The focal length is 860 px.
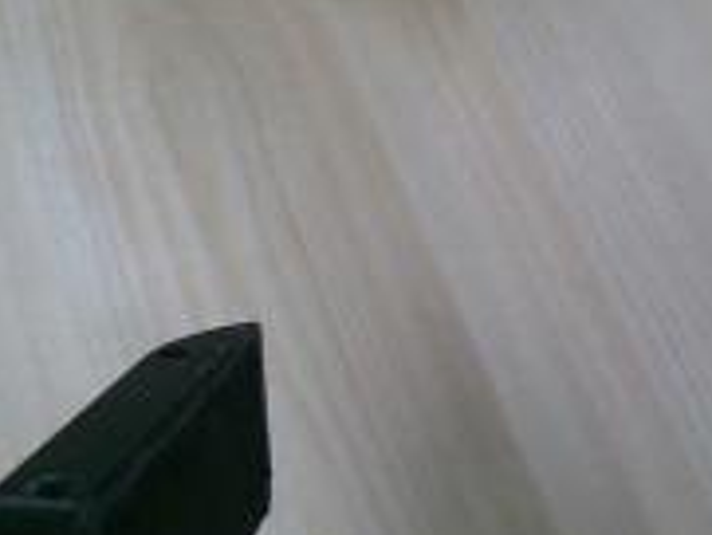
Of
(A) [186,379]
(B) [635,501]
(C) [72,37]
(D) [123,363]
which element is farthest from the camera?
(C) [72,37]

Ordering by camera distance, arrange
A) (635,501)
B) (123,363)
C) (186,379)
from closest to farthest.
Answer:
1. (186,379)
2. (635,501)
3. (123,363)

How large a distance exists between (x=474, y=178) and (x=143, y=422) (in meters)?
0.11

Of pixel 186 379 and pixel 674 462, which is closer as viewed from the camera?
pixel 186 379

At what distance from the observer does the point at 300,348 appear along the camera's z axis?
0.546ft

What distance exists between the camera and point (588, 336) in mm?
159

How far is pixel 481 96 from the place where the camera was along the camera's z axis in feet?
0.58

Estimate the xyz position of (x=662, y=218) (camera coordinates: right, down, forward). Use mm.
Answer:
(61, -10, 164)

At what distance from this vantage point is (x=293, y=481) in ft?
0.52

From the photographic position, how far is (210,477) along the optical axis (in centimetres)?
8.3

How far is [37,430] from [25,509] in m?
0.11

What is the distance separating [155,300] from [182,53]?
0.05 m

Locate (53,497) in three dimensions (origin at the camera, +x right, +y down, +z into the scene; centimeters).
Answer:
(-2.2, 1.7, 6.7)

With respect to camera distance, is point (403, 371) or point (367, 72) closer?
point (403, 371)

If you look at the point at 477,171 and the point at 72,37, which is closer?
the point at 477,171

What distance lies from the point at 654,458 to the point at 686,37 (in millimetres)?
90

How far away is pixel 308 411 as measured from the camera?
0.533 feet

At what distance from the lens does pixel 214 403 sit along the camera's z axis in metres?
0.09

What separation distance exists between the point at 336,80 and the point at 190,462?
4.67 inches

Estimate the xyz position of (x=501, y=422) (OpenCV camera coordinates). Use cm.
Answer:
(2.7, 2.9, 15.7)

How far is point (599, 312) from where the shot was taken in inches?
6.31

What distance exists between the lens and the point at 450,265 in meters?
0.17

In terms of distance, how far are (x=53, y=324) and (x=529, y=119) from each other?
10.1 cm
